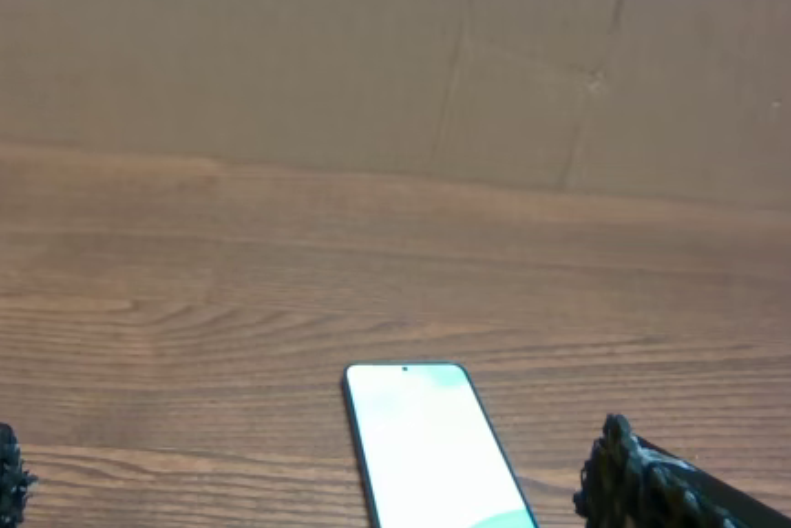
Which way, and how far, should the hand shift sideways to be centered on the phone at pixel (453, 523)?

Looks like 6.4 centimeters right.

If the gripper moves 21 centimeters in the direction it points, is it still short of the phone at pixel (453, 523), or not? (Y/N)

N.

